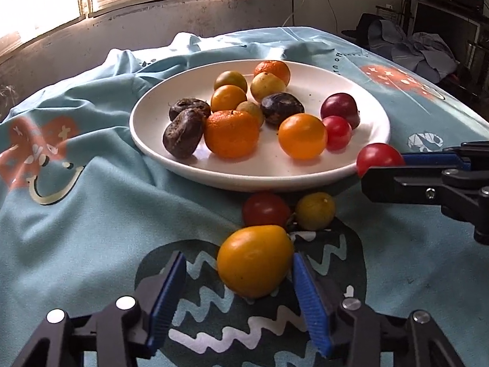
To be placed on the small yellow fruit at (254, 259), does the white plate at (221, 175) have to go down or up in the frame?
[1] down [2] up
1

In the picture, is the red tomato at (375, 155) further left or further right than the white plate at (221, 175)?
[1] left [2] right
2

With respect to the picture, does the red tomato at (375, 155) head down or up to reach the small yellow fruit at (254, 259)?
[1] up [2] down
2

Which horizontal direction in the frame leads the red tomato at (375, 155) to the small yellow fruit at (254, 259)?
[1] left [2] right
1

